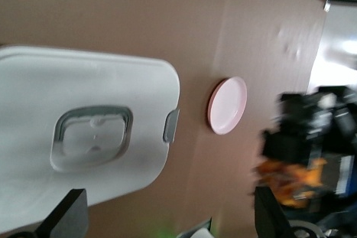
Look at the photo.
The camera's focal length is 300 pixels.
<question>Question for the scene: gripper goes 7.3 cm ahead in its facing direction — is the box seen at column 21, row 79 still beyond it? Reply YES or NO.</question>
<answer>YES</answer>
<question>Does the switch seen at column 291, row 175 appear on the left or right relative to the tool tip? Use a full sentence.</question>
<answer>To center on the switch seen at column 291, row 175, the arm must translate right.</answer>
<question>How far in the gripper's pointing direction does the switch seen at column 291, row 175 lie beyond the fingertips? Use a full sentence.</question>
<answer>The remaining forward travel before the fingers are even with the switch seen at column 291, row 175 is 9 cm.</answer>
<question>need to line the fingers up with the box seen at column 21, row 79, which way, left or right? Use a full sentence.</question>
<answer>Aligning the TCP with the box seen at column 21, row 79 requires a shift to the left.</answer>
